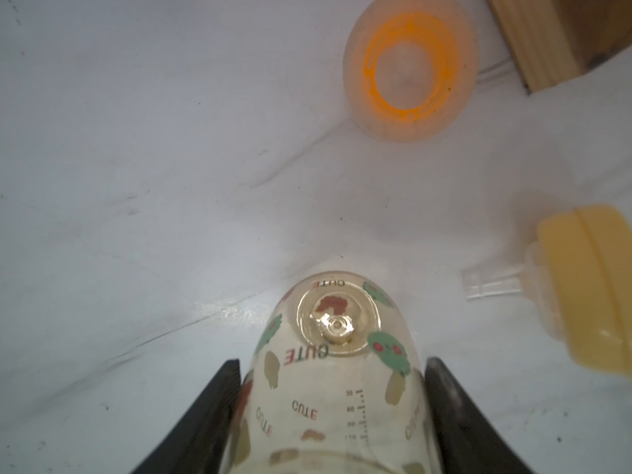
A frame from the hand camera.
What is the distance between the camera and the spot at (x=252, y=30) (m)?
0.118
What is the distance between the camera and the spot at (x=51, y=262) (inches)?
6.4
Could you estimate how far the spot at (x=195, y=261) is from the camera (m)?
0.152
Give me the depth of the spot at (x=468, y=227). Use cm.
12.9
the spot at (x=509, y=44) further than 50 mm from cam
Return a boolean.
true
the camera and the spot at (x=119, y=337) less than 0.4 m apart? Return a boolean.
true
